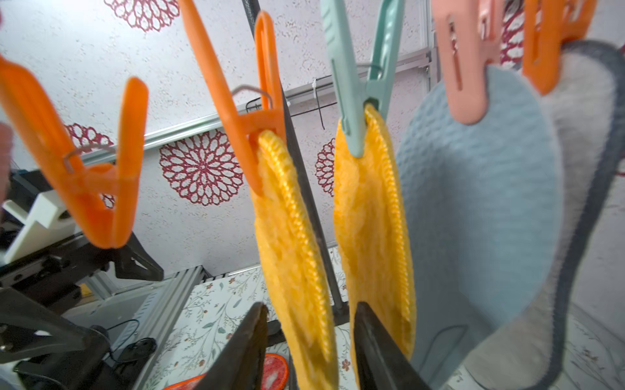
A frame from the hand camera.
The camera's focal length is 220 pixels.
pale blue insole position in the image	<473, 203>
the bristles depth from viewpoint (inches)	Not in this picture.
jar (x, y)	Can't see any jar.
